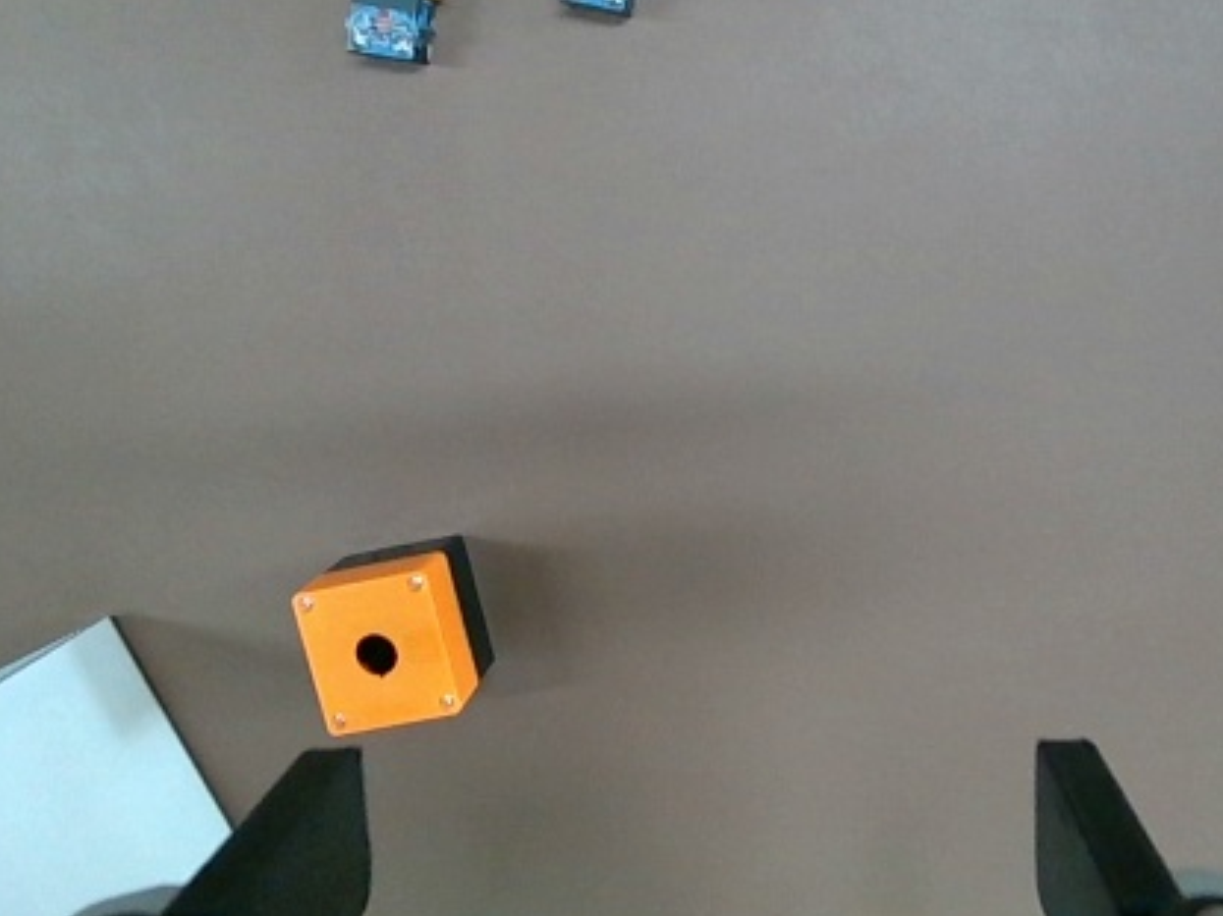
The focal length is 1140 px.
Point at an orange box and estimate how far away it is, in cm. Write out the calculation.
Position in the image: (393, 625)
Edge pixels: (309, 659), (480, 616)
Apparent size = √((480 - 309)² + (659 - 616)²) = 176 px
Actual size ≈ 8.8 cm
Distance = focal length · actual size / apparent size = 1140 · 8.8 / 176 = 57.0 cm
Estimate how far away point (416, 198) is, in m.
0.61
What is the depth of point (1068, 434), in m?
0.61
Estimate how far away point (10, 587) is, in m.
0.65
